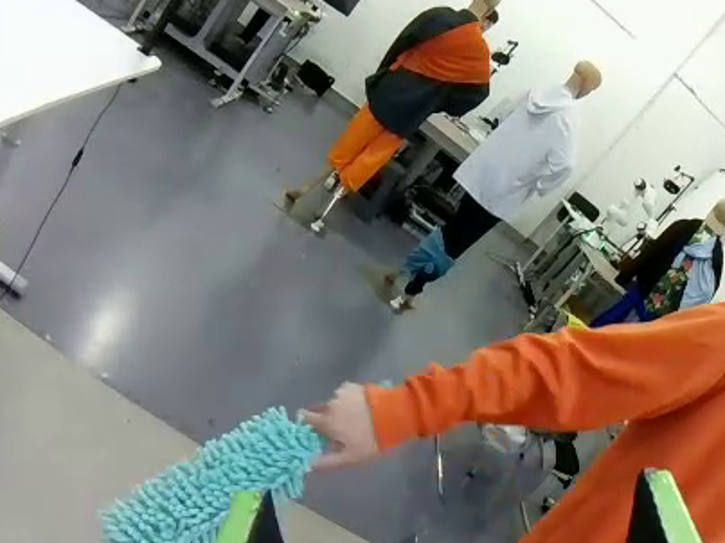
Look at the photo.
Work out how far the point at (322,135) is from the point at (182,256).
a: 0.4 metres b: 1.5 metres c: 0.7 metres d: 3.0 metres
d
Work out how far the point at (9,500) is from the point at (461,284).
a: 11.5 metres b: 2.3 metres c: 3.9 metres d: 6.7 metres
c
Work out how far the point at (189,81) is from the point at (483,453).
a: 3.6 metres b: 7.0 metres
a
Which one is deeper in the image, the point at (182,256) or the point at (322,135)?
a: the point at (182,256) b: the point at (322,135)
b
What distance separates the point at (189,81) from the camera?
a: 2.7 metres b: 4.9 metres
b
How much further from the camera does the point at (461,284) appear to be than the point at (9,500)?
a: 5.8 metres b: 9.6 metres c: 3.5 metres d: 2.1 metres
c
